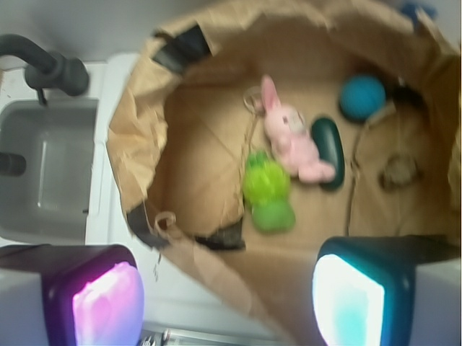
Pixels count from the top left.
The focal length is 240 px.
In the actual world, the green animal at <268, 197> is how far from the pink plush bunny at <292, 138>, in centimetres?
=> Approximately 5.5 cm.
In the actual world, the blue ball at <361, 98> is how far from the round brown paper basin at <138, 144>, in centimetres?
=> Approximately 19.5 cm.
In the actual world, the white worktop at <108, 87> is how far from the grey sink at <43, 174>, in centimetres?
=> Approximately 18.8 cm.
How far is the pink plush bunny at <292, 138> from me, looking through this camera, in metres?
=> It's 0.202 m away.
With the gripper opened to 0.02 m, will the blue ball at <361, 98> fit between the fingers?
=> No.
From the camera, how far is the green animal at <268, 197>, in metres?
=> It's 0.203 m away.
